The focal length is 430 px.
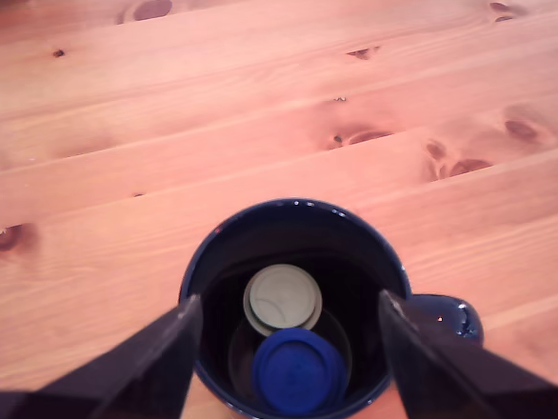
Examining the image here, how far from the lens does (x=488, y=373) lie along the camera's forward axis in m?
0.080

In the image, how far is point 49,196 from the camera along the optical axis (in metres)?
0.288

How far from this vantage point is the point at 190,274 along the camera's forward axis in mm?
157

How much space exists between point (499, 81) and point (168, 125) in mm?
263

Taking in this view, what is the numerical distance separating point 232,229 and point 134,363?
0.087 metres

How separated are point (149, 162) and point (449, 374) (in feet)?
0.858

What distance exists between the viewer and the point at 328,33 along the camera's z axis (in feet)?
1.247

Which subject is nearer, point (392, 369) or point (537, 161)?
point (392, 369)

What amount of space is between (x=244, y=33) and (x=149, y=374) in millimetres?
347

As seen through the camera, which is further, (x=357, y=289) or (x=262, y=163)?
(x=262, y=163)

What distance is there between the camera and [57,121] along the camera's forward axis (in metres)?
0.324

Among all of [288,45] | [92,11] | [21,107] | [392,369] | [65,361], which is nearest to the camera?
[392,369]

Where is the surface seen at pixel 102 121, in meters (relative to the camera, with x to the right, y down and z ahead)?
(-0.133, -0.067, 0.324)

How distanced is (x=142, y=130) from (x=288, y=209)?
18.9cm

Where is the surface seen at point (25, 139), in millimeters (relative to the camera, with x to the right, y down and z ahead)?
(-186, -51, 314)

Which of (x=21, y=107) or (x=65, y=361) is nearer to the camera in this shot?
(x=65, y=361)

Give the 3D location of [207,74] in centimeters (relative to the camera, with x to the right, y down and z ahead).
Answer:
(-5.9, -11.0, 35.2)

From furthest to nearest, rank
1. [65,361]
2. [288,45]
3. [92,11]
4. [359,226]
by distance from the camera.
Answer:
[92,11]
[288,45]
[65,361]
[359,226]

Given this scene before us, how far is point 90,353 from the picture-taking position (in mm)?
233

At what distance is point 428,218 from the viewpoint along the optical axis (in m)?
0.280

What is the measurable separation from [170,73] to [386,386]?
0.300 meters

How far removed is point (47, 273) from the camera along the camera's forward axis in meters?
0.258

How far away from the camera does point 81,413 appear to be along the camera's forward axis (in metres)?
0.066
